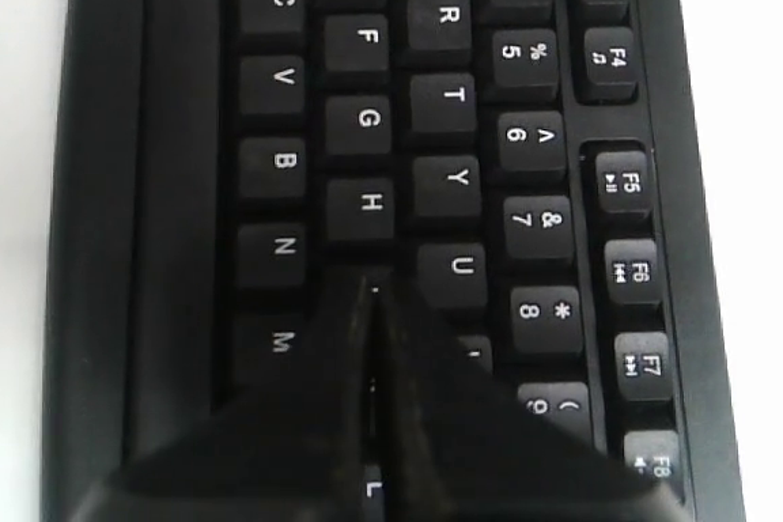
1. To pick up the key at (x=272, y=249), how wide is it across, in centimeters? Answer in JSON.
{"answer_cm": 1.4}
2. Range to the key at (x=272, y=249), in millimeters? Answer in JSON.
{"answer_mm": 142}
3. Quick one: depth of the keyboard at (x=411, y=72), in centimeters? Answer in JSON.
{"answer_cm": 15.3}
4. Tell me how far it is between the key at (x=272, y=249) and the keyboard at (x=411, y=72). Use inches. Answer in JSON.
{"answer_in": 2.0}
